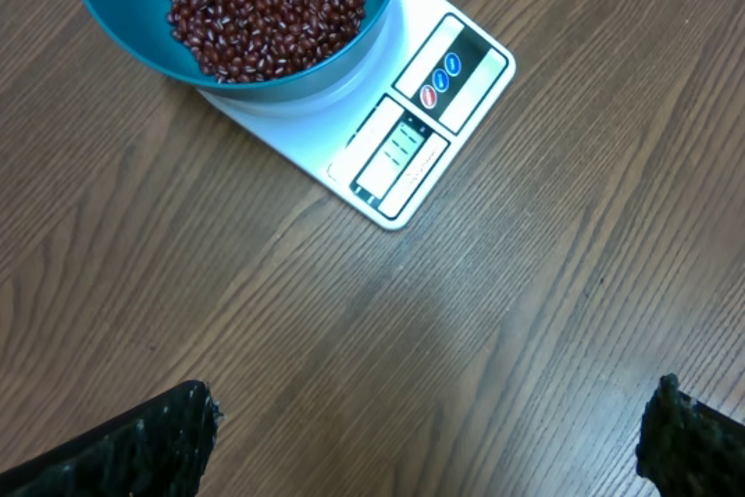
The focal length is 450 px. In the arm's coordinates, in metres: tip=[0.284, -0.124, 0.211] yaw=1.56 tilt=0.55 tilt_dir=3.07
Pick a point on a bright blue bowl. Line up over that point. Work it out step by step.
Bright blue bowl: at (142, 29)
Where the gripper would land: (421, 326)
Gap right in the image: about -0.157 m
Gap up in the image: about 0.163 m
Image right, in the arm's axes = (cos(yaw), sin(yaw)) = (cos(1.56), sin(1.56)) = (0.011, 1.000)
Image up, in the arm's axes = (-sin(yaw), cos(yaw)) = (-1.000, 0.011)
Move = gap right * image right + gap up * image up = -0.157 * (0.011, 1.000) + 0.163 * (-1.000, 0.011) = (-0.165, -0.155) m
Target = tip + move = (0.284, -0.124) + (-0.165, -0.155) = (0.119, -0.279) m
Distance to move = sqrt((-0.165)^2 + (-0.155)^2) = 0.226 m
Already lined up (within 0.02 m)? 0.226 >= 0.02, so no
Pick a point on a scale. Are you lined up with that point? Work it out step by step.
Scale: at (373, 134)
Where the gripper would land: (421, 326)
Gap right in the image: about -0.034 m
Gap up in the image: about 0.127 m
Image right, in the arm's axes = (cos(yaw), sin(yaw)) = (cos(1.56), sin(1.56)) = (0.011, 1.000)
Image up, in the arm's axes = (-sin(yaw), cos(yaw)) = (-1.000, 0.011)
Move = gap right * image right + gap up * image up = -0.034 * (0.011, 1.000) + 0.127 * (-1.000, 0.011) = (-0.127, -0.033) m
Target = tip + move = (0.284, -0.124) + (-0.127, -0.033) = (0.157, -0.157) m
Distance to move = sqrt((-0.127)^2 + (-0.033)^2) = 0.131 m
Lined up (within 0.02 m)? 0.131 >= 0.02, so no
